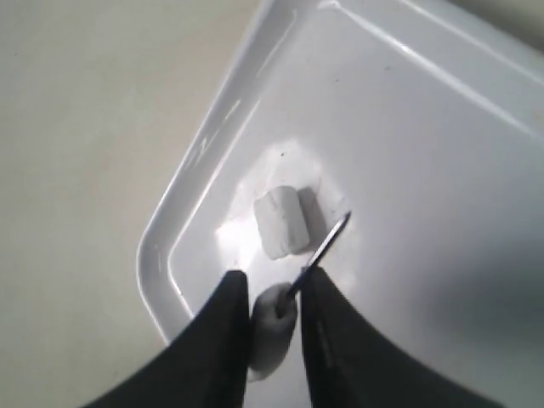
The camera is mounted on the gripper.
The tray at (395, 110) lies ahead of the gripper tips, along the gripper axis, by 0.053 m.
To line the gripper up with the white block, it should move 0.002 m to the right and 0.004 m up.
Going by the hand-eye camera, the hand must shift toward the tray up.
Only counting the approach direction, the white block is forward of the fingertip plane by 0.055 m.
